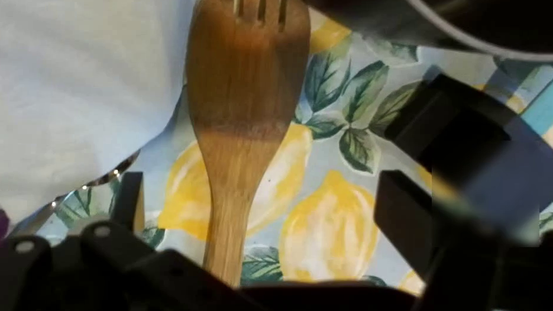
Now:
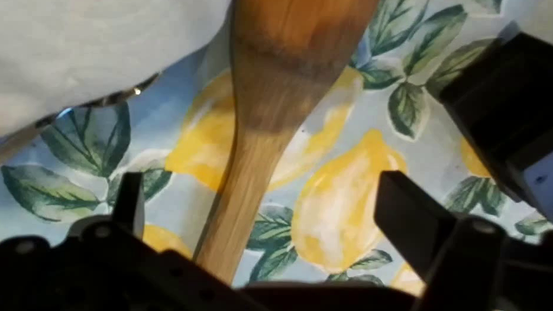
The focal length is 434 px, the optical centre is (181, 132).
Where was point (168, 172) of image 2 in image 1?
[161, 229]
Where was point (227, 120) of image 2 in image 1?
[202, 181]
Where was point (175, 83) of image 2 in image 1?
[154, 158]
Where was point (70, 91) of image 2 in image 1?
[59, 186]
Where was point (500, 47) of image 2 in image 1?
[427, 87]
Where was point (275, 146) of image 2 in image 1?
[243, 197]
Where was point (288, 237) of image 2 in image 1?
[280, 273]
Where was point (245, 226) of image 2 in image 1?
[234, 266]
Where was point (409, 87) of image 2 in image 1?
[354, 131]
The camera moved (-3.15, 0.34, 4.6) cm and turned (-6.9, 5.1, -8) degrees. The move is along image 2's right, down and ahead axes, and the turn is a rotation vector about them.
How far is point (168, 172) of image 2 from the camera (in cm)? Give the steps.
Same point in image 1: (161, 229)
Lens distortion: small
Without the rotation = (161, 229) rotated by (6.9, -5.1, 8) degrees = (113, 170)
Shift in x = 113 − 168 = -55 px
Pixels from centre = 113 − 181 = -68 px
Depth = (focal length × move right − pixels from centre × move ahead) / shift = (434 × (-3.15) − (-68) × 4.6) / (-55) = (-1367.1 − (-312.8)) / (-55) = -1054.3 / (-55) = 19.2 cm
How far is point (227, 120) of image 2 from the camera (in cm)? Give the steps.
Same point in image 1: (202, 181)
Lens distortion: small
Without the rotation = (202, 181) rotated by (6.9, -5.1, 8) degrees = (160, 128)
Shift in x = 160 − 227 = -67 px
Pixels from centre = 160 − 181 = -21 px
Depth = (focal length × move right − pixels from centre × move ahead) / shift = (434 × (-3.15) − (-21) × 4.6) / (-67) = (-1367.1 − (-96.6)) / (-67) = -1270.5 / (-67) = 19.0 cm
